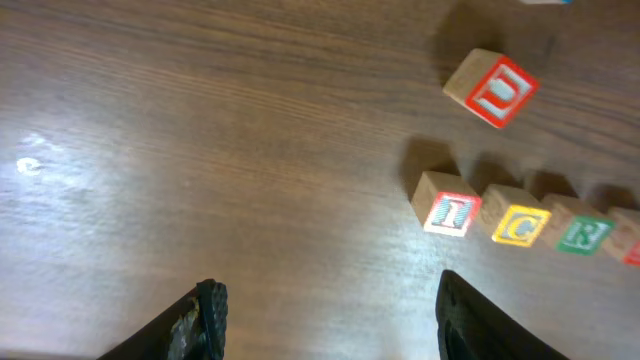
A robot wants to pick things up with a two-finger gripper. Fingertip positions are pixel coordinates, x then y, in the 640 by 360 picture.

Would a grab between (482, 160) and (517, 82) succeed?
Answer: No

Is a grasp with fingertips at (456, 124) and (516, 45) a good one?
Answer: Yes

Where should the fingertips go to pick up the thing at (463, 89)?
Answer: [[428, 52], [527, 113]]

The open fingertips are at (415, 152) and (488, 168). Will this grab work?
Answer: No

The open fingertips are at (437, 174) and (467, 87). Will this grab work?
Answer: No

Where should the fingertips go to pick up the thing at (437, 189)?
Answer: [[423, 238], [460, 147]]

